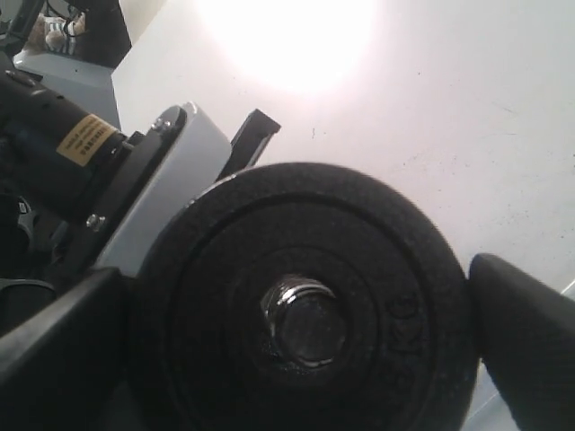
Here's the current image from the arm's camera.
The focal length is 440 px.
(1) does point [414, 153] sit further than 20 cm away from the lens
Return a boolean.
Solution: true
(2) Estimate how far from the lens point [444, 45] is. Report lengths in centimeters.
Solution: 45.7 cm
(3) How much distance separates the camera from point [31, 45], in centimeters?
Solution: 68.5 cm
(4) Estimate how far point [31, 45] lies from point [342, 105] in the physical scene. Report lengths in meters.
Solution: 0.507 m
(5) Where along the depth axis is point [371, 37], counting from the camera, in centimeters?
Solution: 51.7 cm
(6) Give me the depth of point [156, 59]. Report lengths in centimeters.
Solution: 67.5 cm
